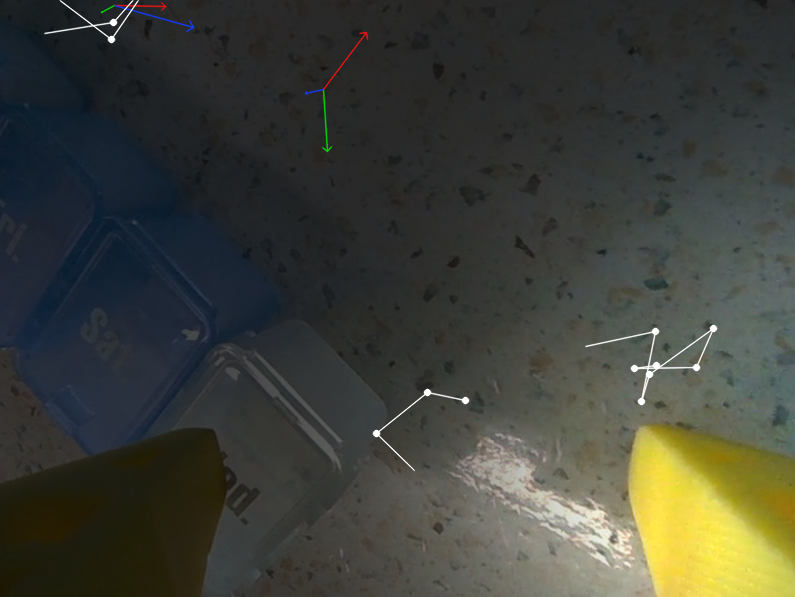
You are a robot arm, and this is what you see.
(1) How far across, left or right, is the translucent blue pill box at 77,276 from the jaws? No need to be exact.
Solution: Left 6 cm
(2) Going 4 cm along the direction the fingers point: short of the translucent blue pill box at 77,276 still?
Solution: No
